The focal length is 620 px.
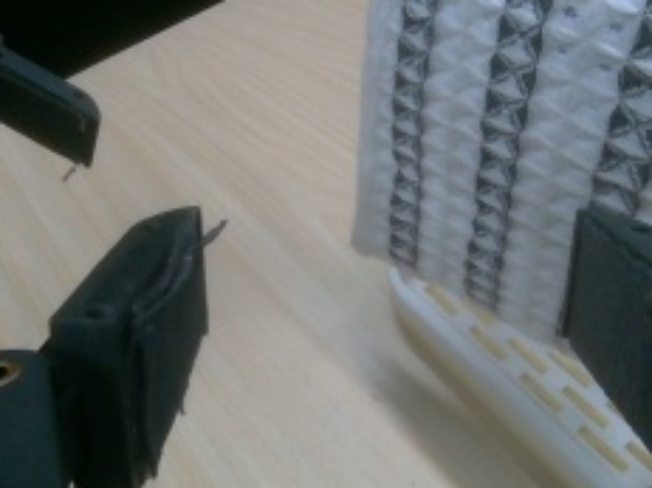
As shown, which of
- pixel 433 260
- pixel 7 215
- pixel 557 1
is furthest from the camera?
pixel 7 215

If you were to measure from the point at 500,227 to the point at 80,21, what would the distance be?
110.6cm

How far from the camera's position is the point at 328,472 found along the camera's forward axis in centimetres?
27.0

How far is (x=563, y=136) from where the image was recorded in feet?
0.53

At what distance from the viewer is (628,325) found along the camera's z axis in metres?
0.08

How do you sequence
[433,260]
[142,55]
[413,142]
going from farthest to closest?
[142,55], [433,260], [413,142]

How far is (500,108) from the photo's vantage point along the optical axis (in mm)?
171

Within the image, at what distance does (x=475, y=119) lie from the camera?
18.2 cm

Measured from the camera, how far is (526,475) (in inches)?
10.12

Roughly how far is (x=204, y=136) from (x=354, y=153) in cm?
11.1

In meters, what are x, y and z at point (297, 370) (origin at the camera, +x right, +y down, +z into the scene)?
(-0.014, 0.062, 0.304)

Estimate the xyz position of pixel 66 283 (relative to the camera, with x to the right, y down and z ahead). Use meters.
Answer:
(-0.152, 0.023, 0.362)

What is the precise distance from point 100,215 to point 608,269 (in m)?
0.36

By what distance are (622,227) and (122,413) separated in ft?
0.24

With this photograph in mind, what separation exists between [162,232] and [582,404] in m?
0.23

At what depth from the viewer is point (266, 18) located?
0.53 meters

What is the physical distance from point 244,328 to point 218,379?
0.097 feet

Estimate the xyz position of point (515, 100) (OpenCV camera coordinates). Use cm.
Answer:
(5.2, -3.9, 16.6)

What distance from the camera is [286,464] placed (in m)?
0.28

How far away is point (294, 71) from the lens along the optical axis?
18.42 inches

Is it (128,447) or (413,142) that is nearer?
(128,447)

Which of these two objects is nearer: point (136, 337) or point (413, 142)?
point (136, 337)

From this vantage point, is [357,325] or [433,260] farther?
[357,325]
